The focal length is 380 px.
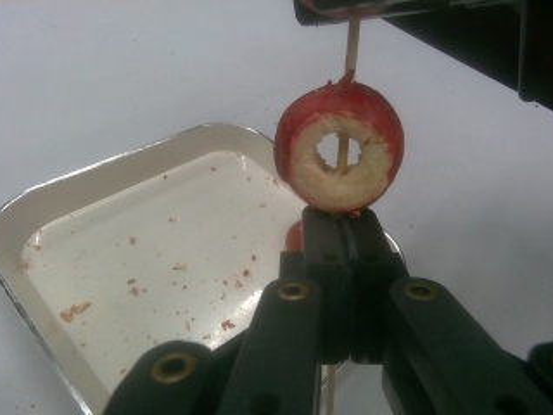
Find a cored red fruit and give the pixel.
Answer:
[339, 147]

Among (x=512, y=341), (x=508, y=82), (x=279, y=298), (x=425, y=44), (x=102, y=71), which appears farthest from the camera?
(x=425, y=44)

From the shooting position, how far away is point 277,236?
204 millimetres

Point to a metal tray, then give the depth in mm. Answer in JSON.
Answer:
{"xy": [147, 251], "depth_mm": 184}

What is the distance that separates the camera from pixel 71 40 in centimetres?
30.2

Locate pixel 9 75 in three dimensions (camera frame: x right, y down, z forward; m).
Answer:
(-0.177, -0.088, 0.259)

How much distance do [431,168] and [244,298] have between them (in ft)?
0.59

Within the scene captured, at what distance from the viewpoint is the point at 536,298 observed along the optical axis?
21.0cm

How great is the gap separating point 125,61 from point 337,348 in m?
0.29

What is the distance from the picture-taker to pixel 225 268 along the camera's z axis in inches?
7.28

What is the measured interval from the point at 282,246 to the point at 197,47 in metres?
0.22

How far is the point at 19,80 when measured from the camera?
25.7 centimetres

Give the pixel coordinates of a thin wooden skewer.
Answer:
(351, 47)

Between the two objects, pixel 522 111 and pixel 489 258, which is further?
pixel 522 111

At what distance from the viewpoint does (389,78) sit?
0.36 metres

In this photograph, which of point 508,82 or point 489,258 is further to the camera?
point 508,82

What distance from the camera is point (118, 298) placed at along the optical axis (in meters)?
0.17

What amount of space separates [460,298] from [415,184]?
0.09m

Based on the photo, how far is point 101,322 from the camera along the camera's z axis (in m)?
0.16

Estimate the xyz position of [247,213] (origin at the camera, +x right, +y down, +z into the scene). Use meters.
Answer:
(-0.016, 0.003, 0.212)
